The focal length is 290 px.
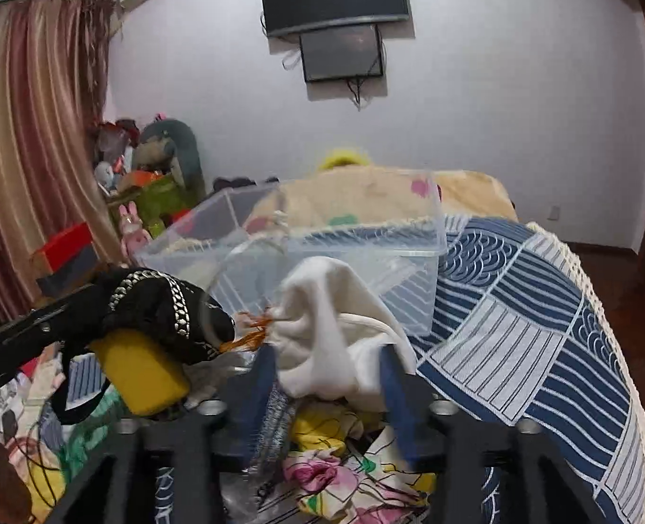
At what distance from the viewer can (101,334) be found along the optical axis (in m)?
0.116

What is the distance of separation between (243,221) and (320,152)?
127.5 centimetres

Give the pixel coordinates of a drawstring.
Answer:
(329, 328)

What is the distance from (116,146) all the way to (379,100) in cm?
163.6

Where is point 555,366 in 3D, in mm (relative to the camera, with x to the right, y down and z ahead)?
(144, 61, 129)

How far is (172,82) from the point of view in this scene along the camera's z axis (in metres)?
1.418

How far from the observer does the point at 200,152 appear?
64.56 inches

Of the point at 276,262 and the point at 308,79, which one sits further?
the point at 308,79

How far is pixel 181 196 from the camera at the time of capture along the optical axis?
1575 mm

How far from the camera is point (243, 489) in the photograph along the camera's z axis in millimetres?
94

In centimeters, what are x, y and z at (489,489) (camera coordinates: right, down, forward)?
(8.1, 10.7, 9.1)

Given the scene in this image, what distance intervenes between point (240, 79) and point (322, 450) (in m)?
1.748

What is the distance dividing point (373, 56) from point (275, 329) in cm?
145.7

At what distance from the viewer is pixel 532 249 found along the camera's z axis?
217 mm

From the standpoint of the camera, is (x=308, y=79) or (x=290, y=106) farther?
(x=290, y=106)

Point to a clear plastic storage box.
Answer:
[381, 247]

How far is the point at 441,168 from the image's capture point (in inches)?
55.51

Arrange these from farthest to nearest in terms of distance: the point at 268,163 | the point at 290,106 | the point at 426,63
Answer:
the point at 268,163, the point at 290,106, the point at 426,63

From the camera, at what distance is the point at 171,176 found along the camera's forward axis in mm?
1501
